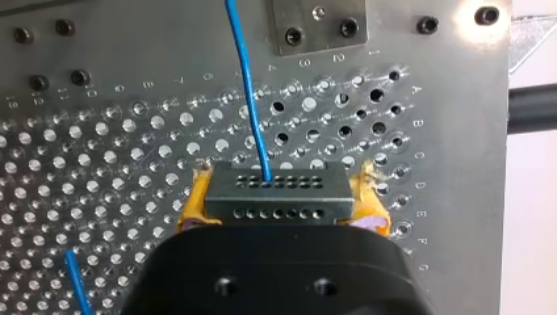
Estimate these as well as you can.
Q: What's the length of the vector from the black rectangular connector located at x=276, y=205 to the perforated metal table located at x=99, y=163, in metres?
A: Around 0.208 metres, point to point.
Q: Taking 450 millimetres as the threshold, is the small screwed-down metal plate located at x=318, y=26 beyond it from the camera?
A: no
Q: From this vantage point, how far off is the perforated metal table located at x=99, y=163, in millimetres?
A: I'd estimate 277 millimetres.
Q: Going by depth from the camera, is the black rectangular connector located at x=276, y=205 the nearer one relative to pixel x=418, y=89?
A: yes
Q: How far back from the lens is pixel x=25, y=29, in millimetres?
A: Estimated at 250 millimetres.
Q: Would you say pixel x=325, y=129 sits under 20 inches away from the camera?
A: yes
